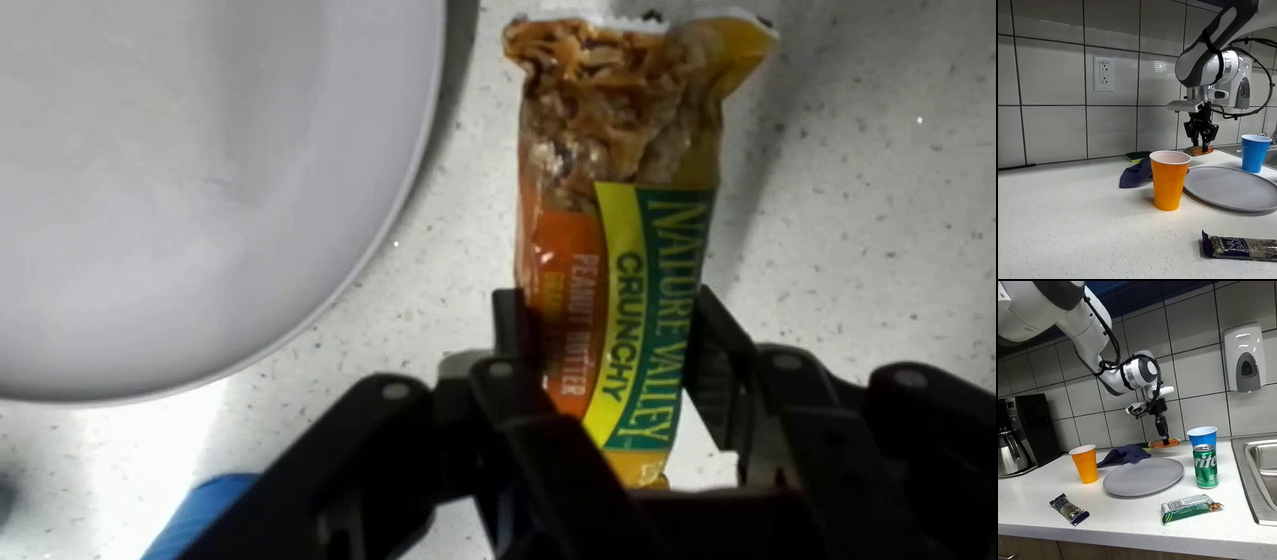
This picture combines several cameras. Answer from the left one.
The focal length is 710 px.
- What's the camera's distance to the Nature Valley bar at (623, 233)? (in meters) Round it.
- 0.14m
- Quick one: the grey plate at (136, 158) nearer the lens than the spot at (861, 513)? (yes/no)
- no
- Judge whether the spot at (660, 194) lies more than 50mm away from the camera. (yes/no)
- yes
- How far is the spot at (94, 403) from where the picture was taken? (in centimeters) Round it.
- 23cm
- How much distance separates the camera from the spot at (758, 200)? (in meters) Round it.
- 0.22m
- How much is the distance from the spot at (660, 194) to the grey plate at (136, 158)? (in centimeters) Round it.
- 16cm
